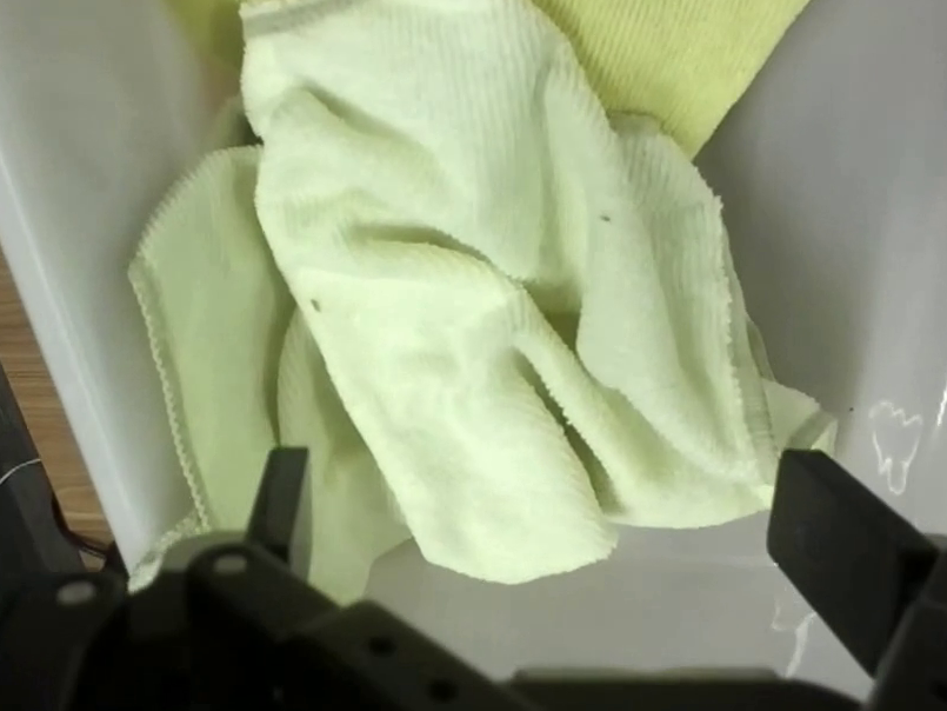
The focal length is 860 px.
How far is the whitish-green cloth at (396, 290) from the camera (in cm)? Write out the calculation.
Actual size ≈ 14.7 cm
Edges: (157, 356), (717, 202)
Size in pixels = √((717 − 157)² + (356 − 202)²) = 581 px
Distance = focal length × actual size ÷ size in pixels = 860 × 14.7 ÷ 581 = 21.8 cm
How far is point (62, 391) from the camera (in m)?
0.22
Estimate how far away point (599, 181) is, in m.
0.20
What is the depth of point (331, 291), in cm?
22.9
